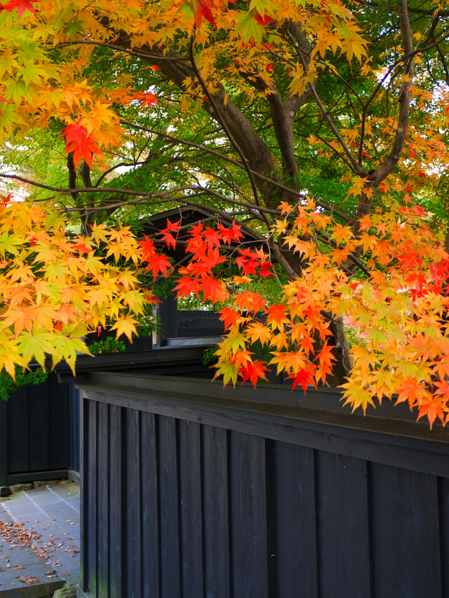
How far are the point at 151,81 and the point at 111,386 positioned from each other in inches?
174

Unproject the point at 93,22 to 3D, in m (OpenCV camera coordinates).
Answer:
(-0.94, -1.98, 3.64)

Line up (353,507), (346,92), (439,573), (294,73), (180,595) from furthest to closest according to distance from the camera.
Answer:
(346,92) > (294,73) > (180,595) > (353,507) > (439,573)

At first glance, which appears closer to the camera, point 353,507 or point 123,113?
point 353,507

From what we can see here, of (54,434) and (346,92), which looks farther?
(54,434)

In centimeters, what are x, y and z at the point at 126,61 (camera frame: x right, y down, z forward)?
(-123, -298, 637)

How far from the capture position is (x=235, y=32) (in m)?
2.63

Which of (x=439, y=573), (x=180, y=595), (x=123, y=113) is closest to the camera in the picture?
(x=439, y=573)

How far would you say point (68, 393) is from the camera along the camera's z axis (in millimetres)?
7906

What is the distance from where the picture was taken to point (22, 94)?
223cm

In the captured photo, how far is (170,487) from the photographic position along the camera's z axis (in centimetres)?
313

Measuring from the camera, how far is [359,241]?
11.7 ft

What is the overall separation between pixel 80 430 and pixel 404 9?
419cm

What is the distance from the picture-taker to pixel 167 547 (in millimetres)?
3135

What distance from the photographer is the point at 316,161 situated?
760 cm

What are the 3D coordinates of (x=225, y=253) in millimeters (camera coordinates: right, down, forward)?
(9, -590, 6562)

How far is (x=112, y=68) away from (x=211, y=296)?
4824 mm

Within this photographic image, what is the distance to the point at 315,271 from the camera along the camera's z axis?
310 centimetres

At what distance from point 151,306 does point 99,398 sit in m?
2.60

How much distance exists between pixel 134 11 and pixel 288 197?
92.5 inches

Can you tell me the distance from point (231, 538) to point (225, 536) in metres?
0.04

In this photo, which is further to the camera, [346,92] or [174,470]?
[346,92]

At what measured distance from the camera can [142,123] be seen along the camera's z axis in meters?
7.77
